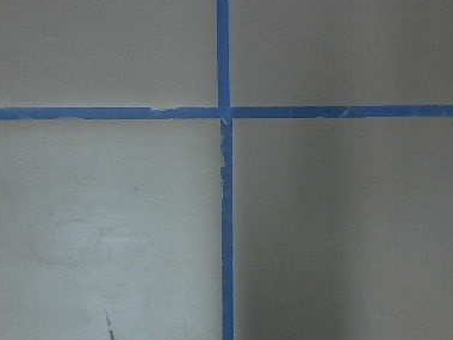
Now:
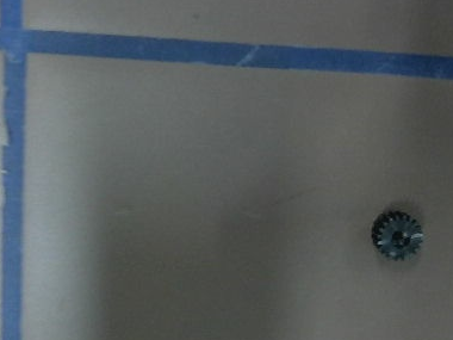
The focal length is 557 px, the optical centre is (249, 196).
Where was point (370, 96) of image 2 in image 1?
[409, 128]
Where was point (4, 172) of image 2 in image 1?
[219, 182]
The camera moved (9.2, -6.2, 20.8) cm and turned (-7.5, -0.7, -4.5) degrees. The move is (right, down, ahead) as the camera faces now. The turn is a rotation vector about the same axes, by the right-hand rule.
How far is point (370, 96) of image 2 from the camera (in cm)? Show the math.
In image 1: (409, 128)
Lens distortion: small
With the camera's turn undone = (409, 128) rotated by (7.5, 0.7, 4.5) degrees = (428, 66)
Disparity in x = 428 − 370 = 58 px
Pixels from centre = 428 − 249 = 179 px
Depth = (focal length × move right − pixels from centre × move ahead) / disparity = (557 × 9.2 − 179 × 20.8) / 58 = (5124.4 − 3723.2) / 58 = 1401.2 / 58 = 24.2 cm
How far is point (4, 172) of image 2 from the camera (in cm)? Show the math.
In image 1: (219, 182)
Lens distortion: small
With the camera's turn undone = (219, 182) rotated by (7.5, 0.7, 4.5) degrees = (230, 106)
Disparity in x = 230 − 4 = 226 px
Pixels from centre = 230 − 249 = -19 px
Depth = (focal length × move right − pixels from centre × move ahead) / disparity = (557 × 9.2 − (-19) × 20.8) / 226 = (5124.4 − (-395.2)) / 226 = 5519.6 / 226 = 24.4 cm
